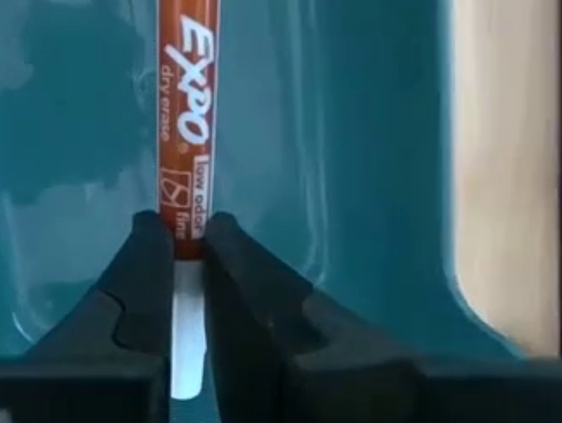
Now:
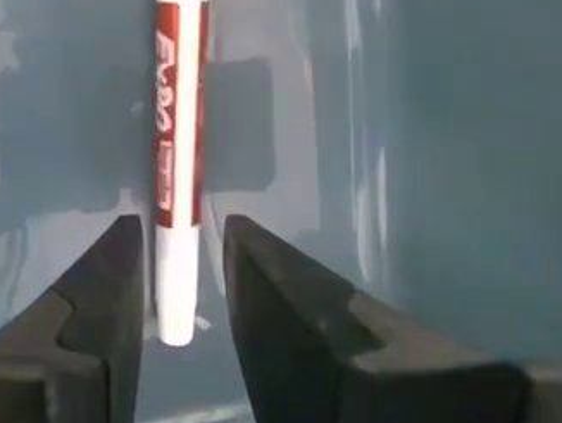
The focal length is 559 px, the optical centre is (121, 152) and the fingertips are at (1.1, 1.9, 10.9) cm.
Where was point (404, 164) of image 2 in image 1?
[337, 153]
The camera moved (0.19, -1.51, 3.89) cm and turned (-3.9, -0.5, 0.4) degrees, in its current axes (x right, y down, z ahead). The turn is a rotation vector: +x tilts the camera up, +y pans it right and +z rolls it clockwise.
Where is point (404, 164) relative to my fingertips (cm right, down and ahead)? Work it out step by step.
In image 1: (337, 153)
Lens distortion: small
Corrected for the turn = (337, 153) rotated by (3.9, 0.5, -0.4) degrees = (343, 113)
Disparity in x = 343 - 404 = -61 px
Pixels from centre = 343 - 121 = 222 px
Depth = (focal length * move right - pixels from centre * move ahead) / disparity = (559 * 0.19 - 222 * 3.89) / (-61) = (106.21 - 863.58) / (-61) = -757.37 / (-61) = 12.4 cm
Right of the camera = (x - centre x) * depth / focal length = (404 - 121) * 12.4 / 559 = 6.3 cm
Down from the camera = (y - centre y) * depth / focal length = (164 - 152) * 12.4 / 559 = 0.3 cm
From the fingertips = (right, down, depth) - fingertips = (6.3, 0.3, 12.4) - (1.1, 1.9, 10.9) = (5.2, -1.6, 1.5) cm
Would the fingertips close on that exact spot? no
